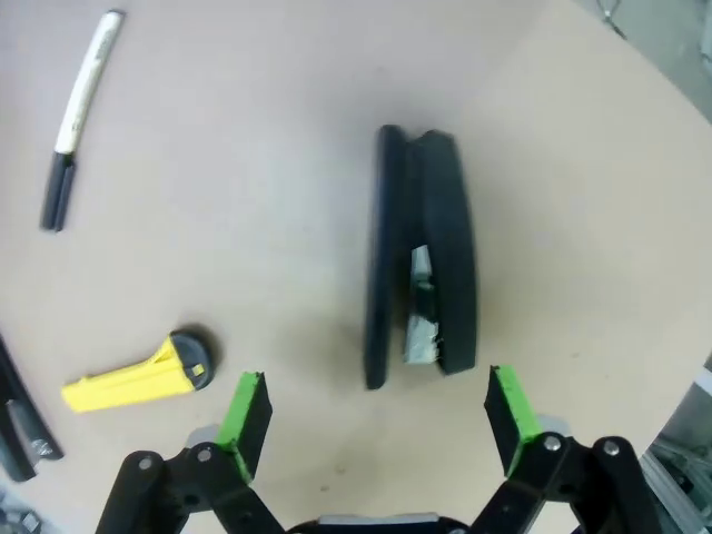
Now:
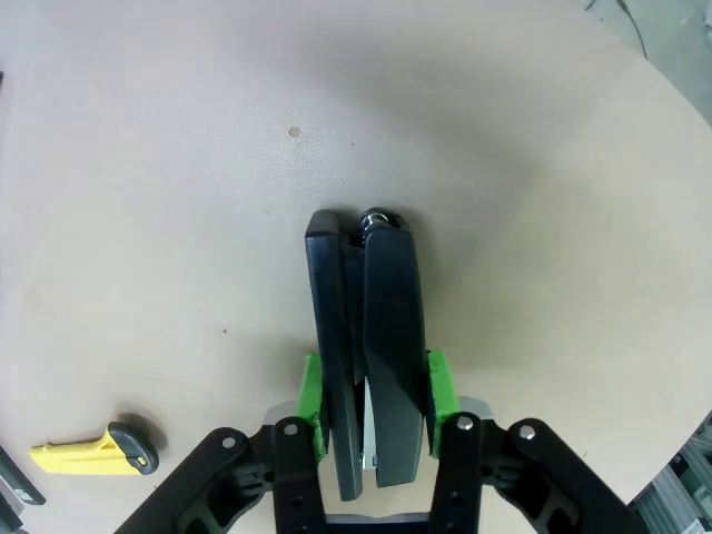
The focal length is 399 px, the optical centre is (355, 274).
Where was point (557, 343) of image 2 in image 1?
[573, 253]
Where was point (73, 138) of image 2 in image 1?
[191, 68]
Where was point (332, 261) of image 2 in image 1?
[413, 147]
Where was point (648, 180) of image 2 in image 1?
[630, 128]
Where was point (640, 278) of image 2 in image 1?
[633, 205]
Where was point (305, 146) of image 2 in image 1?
[385, 84]
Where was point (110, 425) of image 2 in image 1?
[171, 333]
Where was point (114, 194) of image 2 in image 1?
[223, 112]
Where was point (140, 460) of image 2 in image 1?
[198, 367]
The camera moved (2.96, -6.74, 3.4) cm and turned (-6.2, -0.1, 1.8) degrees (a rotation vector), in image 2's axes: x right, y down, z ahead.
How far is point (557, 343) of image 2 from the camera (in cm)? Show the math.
Match in image 1: (573, 253)
Lens distortion: too large to triangulate
Estimated depth ≈ 16.2 cm
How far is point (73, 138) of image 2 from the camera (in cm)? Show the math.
Match in image 1: (191, 68)
Lens distortion: too large to triangulate
Estimated depth ≈ 13.4 cm
